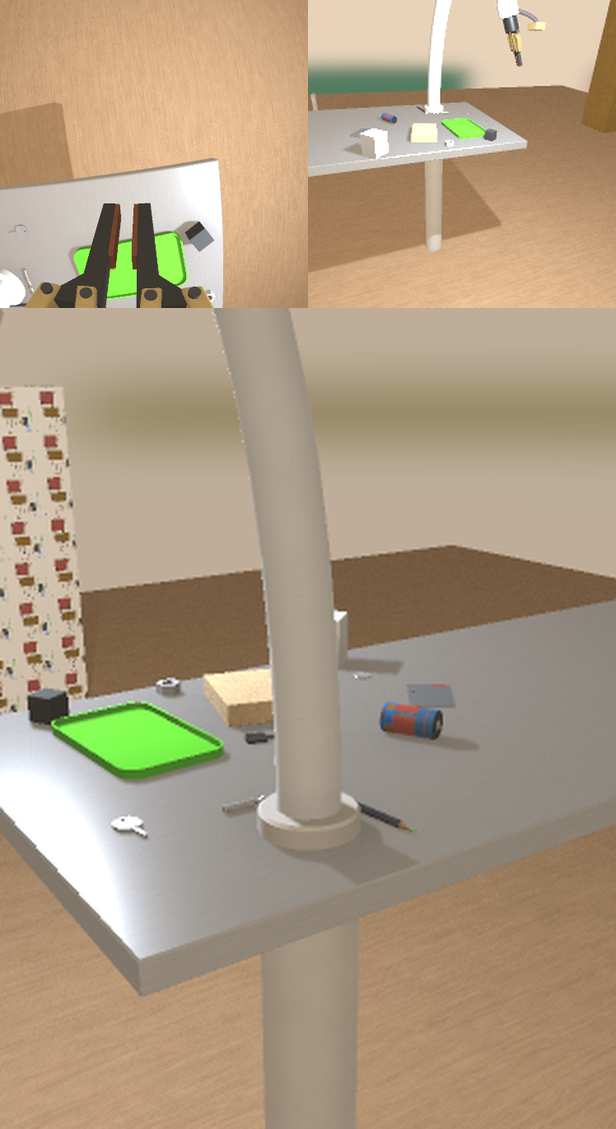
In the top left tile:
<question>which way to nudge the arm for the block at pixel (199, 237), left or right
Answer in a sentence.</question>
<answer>To grasp the block at pixel (199, 237), the jaws have to slide right.</answer>
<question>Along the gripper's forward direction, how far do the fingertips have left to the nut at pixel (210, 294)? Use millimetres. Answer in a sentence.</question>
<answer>In the pointing direction, the distance still to close between the jaws and the nut at pixel (210, 294) is 123 millimetres.</answer>
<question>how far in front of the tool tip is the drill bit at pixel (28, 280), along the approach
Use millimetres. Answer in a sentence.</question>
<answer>Along the tool axis, the drill bit at pixel (28, 280) sits beyond the tool tip by 121 millimetres.</answer>
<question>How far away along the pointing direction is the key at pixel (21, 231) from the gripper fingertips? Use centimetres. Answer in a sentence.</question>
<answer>Depth-wise, along the approach, the key at pixel (21, 231) lies in front of the fingers by 16.2 centimetres.</answer>
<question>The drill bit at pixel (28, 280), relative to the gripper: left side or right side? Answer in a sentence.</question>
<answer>To reach the drill bit at pixel (28, 280), the hand has to go left.</answer>
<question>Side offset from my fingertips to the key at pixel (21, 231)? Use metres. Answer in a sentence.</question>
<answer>The lateral move that lines the hand up with the key at pixel (21, 231) is 0.214 metres to the left.</answer>
